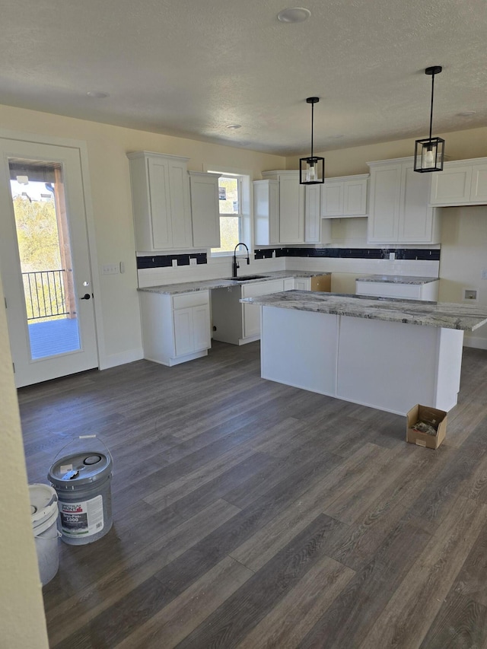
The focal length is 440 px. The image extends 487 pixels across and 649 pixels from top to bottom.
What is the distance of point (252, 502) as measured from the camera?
8.42 feet

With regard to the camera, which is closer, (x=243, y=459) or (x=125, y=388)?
(x=243, y=459)

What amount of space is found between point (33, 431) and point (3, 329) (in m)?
3.41

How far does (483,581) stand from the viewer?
1.97m

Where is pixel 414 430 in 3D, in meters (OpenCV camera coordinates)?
(1.24, 0.77, 3.20)

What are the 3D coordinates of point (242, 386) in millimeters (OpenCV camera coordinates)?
(-12, 625, 4469)

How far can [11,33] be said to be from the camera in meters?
2.56

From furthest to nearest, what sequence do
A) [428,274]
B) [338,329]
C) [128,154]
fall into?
1. [428,274]
2. [128,154]
3. [338,329]

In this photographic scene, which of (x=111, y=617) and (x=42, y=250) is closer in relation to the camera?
(x=111, y=617)

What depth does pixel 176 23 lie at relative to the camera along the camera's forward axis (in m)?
2.51

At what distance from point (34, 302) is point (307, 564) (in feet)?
11.8

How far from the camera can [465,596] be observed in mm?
1887

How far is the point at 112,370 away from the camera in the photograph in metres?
5.05

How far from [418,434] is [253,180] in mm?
4668

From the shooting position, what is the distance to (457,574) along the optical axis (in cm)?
201

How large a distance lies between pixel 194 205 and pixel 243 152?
58.6 inches

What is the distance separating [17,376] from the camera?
14.2 feet

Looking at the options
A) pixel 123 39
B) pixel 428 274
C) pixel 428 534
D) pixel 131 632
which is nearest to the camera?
pixel 131 632

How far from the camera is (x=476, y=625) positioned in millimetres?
1747

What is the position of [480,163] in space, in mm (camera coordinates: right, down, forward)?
(2647, -1793, 4922)

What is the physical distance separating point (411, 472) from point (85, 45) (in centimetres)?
340

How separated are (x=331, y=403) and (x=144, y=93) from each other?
123 inches

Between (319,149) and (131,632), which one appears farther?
(319,149)
